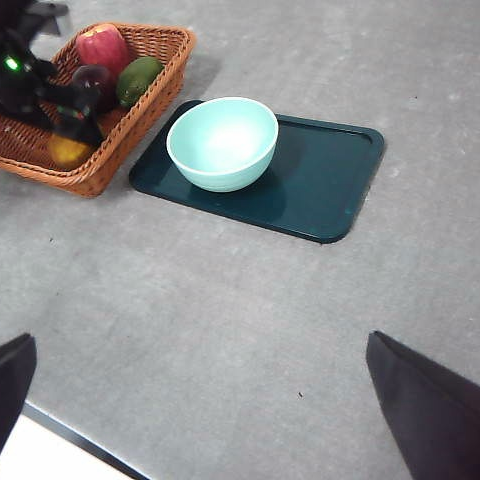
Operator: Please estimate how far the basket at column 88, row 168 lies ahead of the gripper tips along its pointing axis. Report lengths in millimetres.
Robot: 376 millimetres
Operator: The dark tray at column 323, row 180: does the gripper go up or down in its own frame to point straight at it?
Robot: Down
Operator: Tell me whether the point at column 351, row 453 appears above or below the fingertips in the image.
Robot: Below
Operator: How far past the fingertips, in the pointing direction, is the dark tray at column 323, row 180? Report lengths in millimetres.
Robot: 371 millimetres
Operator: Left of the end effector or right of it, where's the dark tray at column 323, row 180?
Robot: Right
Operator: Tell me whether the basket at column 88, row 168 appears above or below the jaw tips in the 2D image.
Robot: Above
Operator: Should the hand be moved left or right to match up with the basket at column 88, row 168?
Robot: Left
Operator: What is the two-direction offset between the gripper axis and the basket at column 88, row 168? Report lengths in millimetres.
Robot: Left by 121 millimetres / down by 33 millimetres
